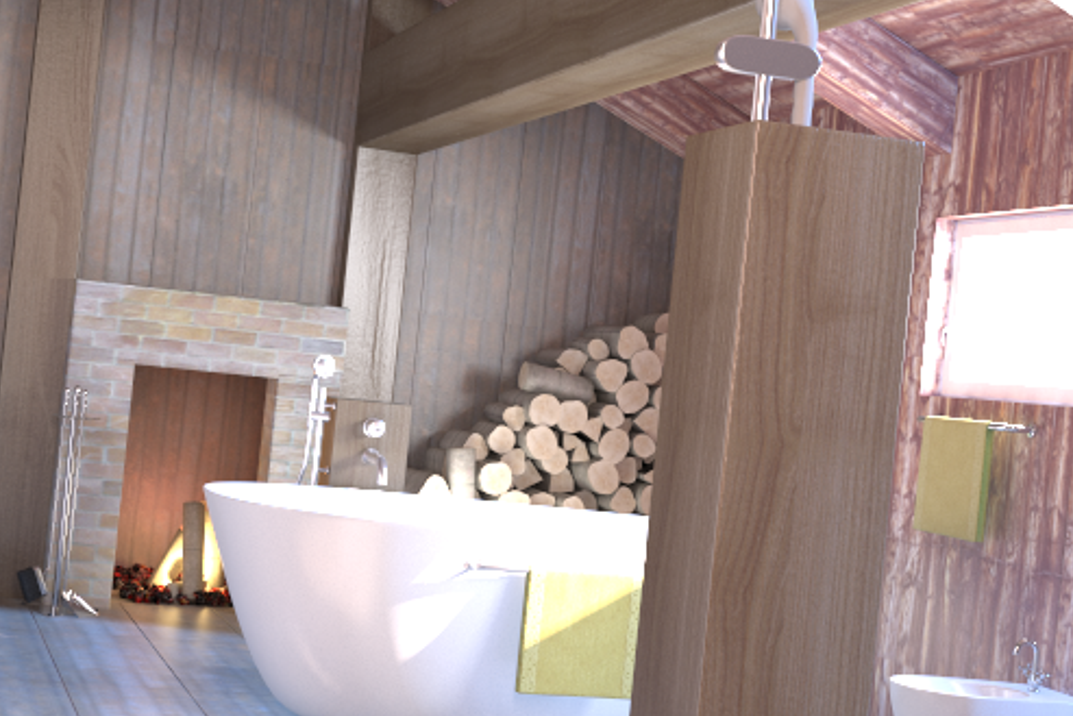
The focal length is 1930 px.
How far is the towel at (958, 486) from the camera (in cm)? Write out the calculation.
Endpoints: (960, 418), (947, 537)
True span ≈ 36.4 cm
Span in pixels = sqrt((960 - 947)^2 + (537 - 418)^2) = 120 px
Distance from the camera = focal length * true span / span in pixels = 1930 * 36.4 / 120 = 585.4 cm
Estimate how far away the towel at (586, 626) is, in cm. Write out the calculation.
Endpoints: (580, 573), (580, 697)
True span ≈ 35.4 cm
Span in pixels = 697 - 573 = 124 px
Distance from the camera = focal length * true span / span in pixels = 1930 * 35.4 / 124 = 551.0 cm
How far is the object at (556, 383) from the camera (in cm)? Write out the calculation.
Endpoints: (518, 374), (595, 393)
True span ≈ 32.6 cm
Span in pixels = sqrt((595 - 518)^2 + (393 - 374)^2) = 79 px
Distance from the camera = focal length * true span / span in pixels = 1930 * 32.6 / 79 = 796.4 cm
